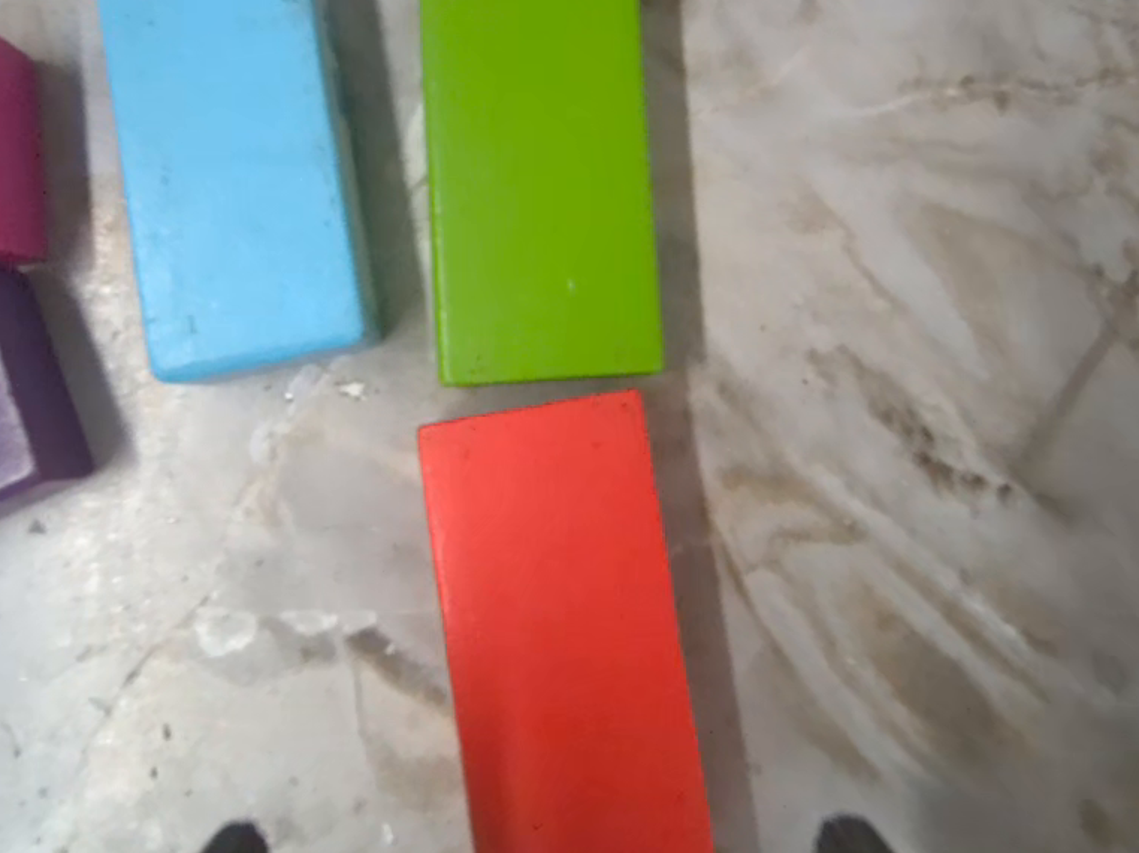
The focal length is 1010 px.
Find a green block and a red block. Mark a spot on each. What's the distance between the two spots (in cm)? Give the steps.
Green block: at (537, 135), depth ≈ 13.1 cm
Red block: at (568, 653), depth ≈ 12.6 cm
Gap across the image ≈ 6.1 cm
Depth gap = 13.1 − 12.6 = 0.5 cm
Distance = √(gap across the image² + depth gap²) = √(6.1² + 0.5²) = 6.1 cm
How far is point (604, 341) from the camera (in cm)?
12.9
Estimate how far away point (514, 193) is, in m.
0.131
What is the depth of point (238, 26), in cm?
13.3
